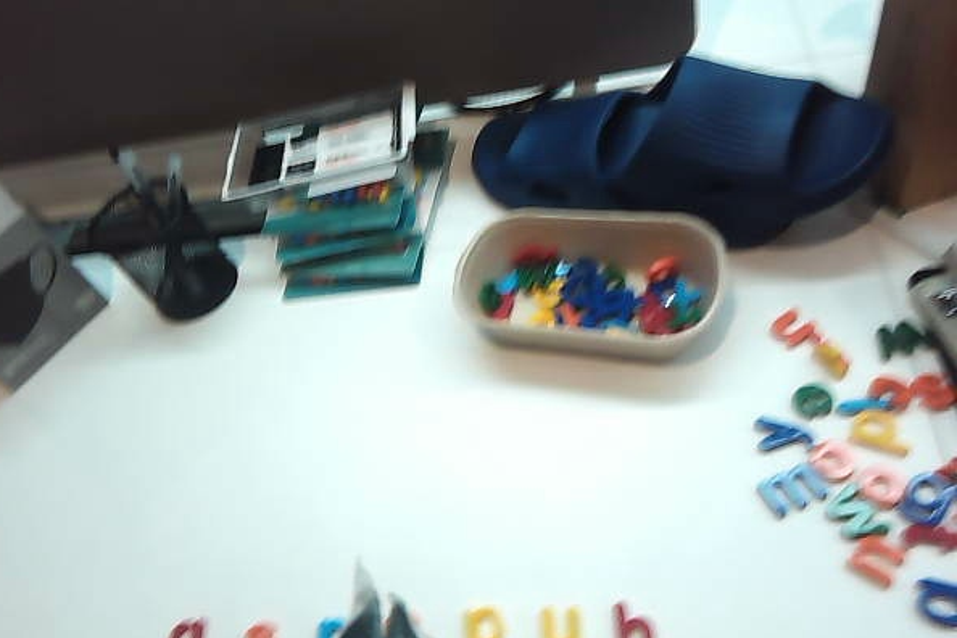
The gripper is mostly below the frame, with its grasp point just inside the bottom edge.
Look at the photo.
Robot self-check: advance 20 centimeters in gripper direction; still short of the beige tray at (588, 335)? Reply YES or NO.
YES

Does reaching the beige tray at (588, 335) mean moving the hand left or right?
right

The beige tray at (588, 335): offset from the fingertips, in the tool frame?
right by 9.4 centimeters, down by 17.9 centimeters and forward by 35.8 centimeters

